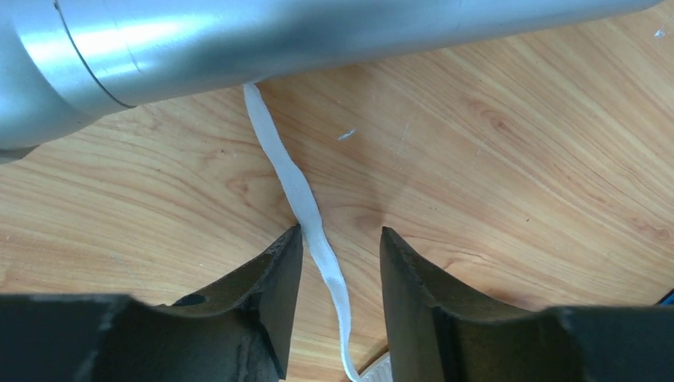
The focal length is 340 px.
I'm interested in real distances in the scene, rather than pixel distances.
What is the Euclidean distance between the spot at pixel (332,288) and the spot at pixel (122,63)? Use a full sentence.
distance from the spot at pixel (332,288) to the spot at pixel (122,63) is roughly 134 mm

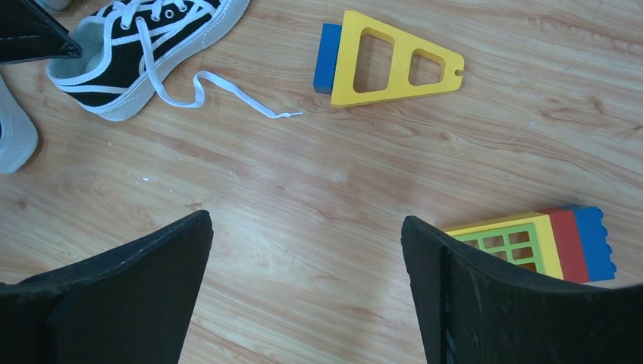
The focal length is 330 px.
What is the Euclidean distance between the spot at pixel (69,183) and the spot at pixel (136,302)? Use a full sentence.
distance from the spot at pixel (69,183) to the spot at pixel (136,302) is roughly 444 mm

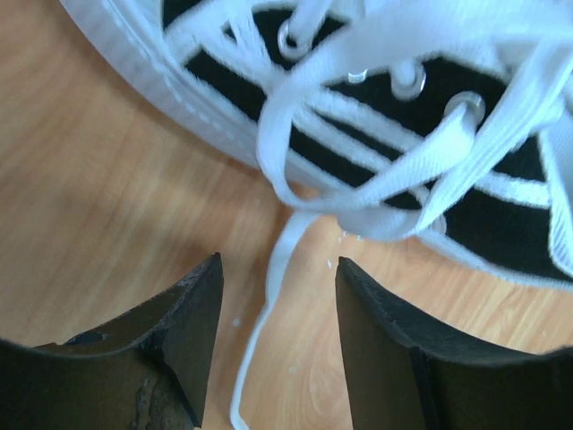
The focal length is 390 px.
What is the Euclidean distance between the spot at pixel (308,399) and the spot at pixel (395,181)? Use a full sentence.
distance from the spot at pixel (308,399) to the spot at pixel (395,181) is roughly 143 mm

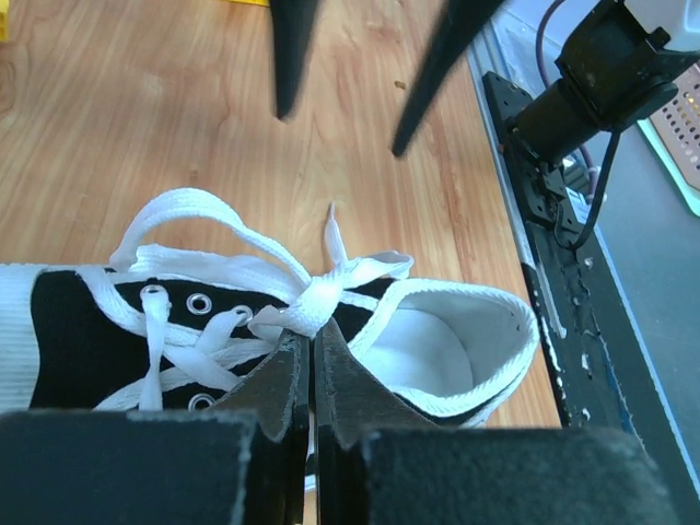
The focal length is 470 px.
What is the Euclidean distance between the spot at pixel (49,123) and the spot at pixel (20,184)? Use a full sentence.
distance from the spot at pixel (49,123) to the spot at pixel (20,184) is roughly 41 mm

